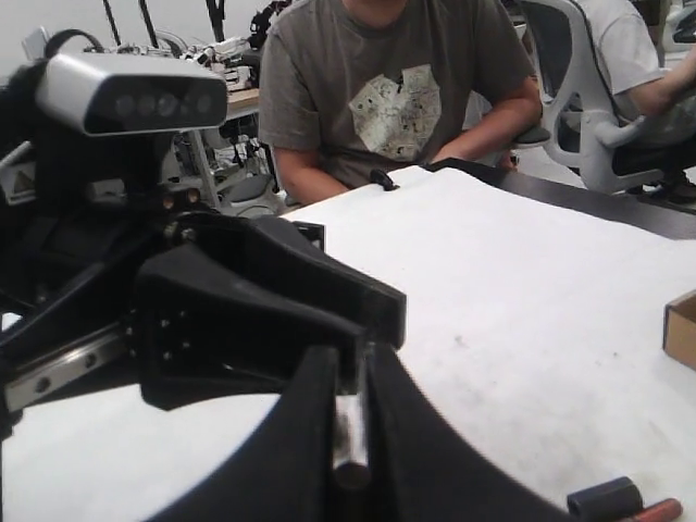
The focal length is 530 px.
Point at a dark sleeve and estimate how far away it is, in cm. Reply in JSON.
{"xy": [504, 65], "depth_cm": 109.9}
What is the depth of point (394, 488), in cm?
6.8
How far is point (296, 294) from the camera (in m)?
0.206
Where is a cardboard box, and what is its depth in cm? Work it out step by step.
Location: (680, 312)
Endpoints: (679, 298), (679, 360)
Apparent size = 360 - 298 = 62 px
Physical size ~ 4.4 cm
Distance from the camera = focal length * physical size / apparent size = 530 * 4.4 / 62 = 37.6 cm
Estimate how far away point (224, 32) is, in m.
2.173
